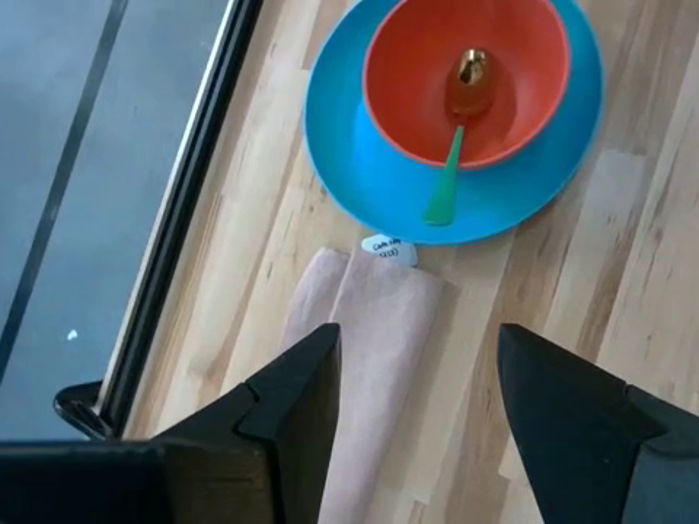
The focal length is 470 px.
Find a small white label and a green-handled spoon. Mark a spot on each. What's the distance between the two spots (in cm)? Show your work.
Small white label: at (396, 249), depth: about 42.2 cm
Green-handled spoon: at (471, 86), depth: about 39.3 cm
Offset in the image plane: about 14.8 cm
Depth offset = 42.2 - 39.3 = 2.9 cm
Total distance = sqrt(offset in the image plane^2 + depth offset^2) = sqrt(14.8^2 + 2.9^2) = 15.1 cm
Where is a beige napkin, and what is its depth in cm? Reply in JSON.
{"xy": [386, 293], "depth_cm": 41.1}
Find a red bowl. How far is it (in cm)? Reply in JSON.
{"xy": [431, 28], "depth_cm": 38.7}
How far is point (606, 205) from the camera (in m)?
0.382
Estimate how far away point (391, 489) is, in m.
0.410
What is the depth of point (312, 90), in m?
0.433
